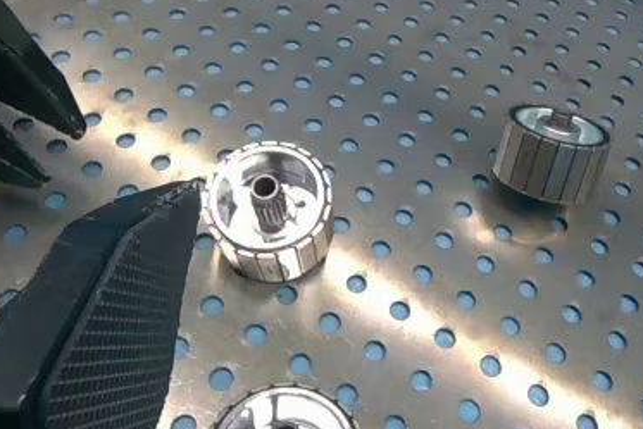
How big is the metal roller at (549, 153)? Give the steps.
Physical size ≈ 3.4 cm
Opposite edges: (502, 140), (601, 169)
Size in pixels = √((601 − 502)² + (169 − 140)²) = 103 px
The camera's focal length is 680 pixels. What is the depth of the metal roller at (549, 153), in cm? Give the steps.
Depth = focal length × physical size ÷ size in pixels = 680 × 3.4 ÷ 103 = 22.4 cm
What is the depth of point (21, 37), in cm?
20.7
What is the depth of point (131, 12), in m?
0.28
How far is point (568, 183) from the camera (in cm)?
22.8
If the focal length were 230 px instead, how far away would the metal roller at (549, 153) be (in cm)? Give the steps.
Depth = focal length × physical size ÷ size in pixels = 230 × 3.4 ÷ 103 = 7.6 cm
